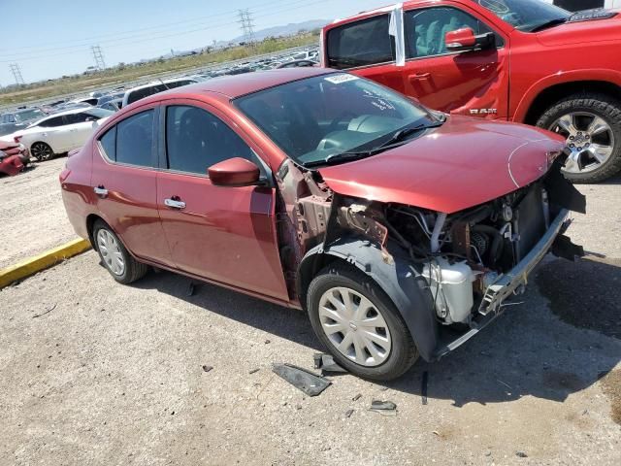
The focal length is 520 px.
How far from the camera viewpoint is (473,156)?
2.87 metres

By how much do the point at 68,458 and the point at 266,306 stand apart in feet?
5.69

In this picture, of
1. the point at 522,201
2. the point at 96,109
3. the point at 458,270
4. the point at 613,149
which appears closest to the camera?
the point at 458,270

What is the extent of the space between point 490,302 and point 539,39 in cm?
365

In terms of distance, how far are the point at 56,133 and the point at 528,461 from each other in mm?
15832

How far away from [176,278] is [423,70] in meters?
3.54

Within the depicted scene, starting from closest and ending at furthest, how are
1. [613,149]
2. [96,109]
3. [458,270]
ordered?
1. [458,270]
2. [613,149]
3. [96,109]

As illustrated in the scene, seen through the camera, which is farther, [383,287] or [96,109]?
[96,109]

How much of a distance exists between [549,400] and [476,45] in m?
3.83

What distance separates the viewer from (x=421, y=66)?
19.3 ft

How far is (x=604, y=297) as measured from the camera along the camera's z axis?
348 cm

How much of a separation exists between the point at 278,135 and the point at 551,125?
3313 mm

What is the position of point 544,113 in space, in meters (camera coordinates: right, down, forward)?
(2.40, -1.22, 5.30)

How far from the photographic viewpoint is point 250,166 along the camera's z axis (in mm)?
3076

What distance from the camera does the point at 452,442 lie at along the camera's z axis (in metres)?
2.56

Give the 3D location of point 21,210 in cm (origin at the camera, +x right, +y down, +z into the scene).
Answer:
(-489, -39, 878)

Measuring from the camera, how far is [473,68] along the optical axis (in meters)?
5.49

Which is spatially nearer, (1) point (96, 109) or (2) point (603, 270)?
(2) point (603, 270)

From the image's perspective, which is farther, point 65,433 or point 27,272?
point 27,272

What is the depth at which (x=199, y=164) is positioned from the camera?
12.0 ft

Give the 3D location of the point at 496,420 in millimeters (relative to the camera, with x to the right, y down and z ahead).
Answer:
(948, 957, 2645)

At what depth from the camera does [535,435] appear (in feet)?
8.23

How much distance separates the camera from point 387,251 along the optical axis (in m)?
2.68
